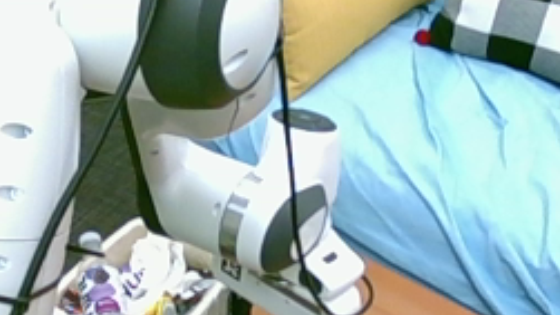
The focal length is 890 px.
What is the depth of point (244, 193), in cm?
84.3
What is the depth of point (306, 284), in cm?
95.5
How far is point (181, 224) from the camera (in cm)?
86.0
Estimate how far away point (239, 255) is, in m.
0.853
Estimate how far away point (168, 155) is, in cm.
77.6
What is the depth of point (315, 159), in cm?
86.8
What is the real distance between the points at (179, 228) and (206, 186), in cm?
5.0
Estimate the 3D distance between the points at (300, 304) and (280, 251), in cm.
17.8
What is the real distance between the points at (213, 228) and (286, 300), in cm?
19.6
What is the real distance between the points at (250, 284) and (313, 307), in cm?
9.2
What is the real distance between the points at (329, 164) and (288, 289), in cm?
17.5
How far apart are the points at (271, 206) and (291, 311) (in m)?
0.214
